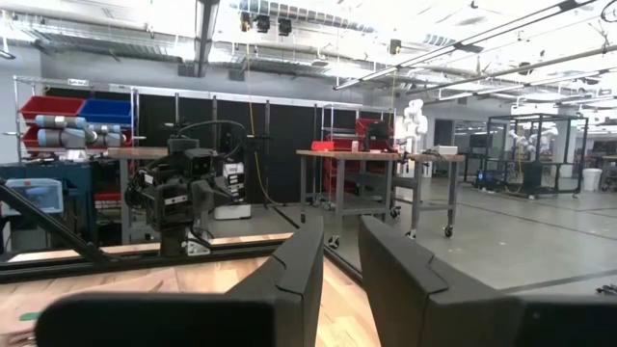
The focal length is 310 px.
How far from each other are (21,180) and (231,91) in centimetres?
388.0

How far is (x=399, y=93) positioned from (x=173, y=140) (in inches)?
232.26

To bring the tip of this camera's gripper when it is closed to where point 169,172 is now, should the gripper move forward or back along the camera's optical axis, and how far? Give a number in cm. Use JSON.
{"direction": "forward", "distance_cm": 55.8}

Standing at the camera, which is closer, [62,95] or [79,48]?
[62,95]

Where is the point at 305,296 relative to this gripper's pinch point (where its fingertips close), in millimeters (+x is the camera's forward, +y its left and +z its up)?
(-52, 11, -4)

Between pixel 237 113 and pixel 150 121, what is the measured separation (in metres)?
1.267

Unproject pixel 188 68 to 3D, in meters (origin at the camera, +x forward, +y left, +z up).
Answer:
(5.391, 2.119, 1.857)

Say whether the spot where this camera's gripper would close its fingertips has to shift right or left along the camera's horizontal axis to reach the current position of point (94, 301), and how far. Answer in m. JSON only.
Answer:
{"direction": "left", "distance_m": 0.034}

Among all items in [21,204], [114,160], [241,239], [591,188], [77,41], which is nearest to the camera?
[21,204]

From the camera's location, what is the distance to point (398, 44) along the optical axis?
513.0 centimetres

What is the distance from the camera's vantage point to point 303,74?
225.49 inches

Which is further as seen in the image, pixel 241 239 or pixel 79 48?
pixel 79 48

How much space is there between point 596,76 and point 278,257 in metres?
7.800

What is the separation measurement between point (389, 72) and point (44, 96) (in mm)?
5117

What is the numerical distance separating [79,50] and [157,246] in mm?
5674

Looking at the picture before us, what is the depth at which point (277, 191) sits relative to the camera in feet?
16.666

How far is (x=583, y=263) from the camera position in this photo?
291.5 cm

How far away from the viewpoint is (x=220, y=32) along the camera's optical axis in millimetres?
4793

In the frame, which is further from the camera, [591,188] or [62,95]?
[591,188]

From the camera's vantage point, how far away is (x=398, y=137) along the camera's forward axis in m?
3.520

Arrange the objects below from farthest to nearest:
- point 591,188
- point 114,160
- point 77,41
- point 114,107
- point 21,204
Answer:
point 591,188 > point 77,41 > point 114,107 > point 114,160 > point 21,204

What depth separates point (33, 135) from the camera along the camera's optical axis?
312.2 centimetres

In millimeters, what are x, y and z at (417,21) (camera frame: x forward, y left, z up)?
(4506, -1567, 2244)

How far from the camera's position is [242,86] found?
556.5cm

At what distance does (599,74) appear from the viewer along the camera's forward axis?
5.437 meters

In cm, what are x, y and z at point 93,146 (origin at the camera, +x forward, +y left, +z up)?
(263.0, 185.2, 24.5)

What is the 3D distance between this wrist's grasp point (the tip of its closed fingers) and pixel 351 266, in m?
0.627
